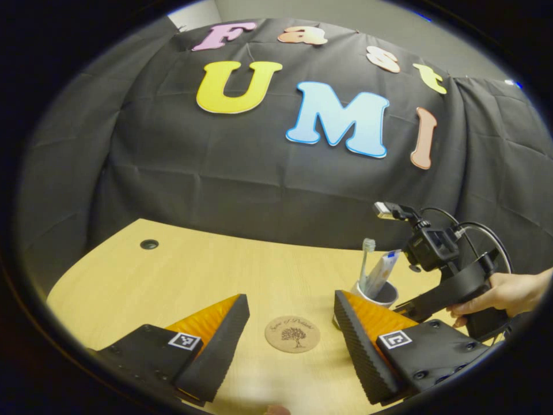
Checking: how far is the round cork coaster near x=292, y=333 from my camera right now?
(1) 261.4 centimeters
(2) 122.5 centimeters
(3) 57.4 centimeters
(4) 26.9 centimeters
(4) 26.9 centimeters
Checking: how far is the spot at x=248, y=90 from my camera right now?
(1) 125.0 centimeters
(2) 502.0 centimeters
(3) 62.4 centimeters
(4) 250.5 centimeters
(3) 62.4 centimeters
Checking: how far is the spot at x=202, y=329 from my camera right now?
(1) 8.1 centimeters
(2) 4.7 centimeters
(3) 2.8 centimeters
(1) 8.1 centimeters
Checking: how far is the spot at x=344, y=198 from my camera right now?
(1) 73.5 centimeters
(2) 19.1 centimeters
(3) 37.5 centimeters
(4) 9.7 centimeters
(1) 73.5 centimeters
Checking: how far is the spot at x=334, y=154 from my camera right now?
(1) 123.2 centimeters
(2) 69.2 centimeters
(2) 69.2 centimeters
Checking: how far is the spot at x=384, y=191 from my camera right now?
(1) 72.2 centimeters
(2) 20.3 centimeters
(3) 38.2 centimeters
(1) 72.2 centimeters
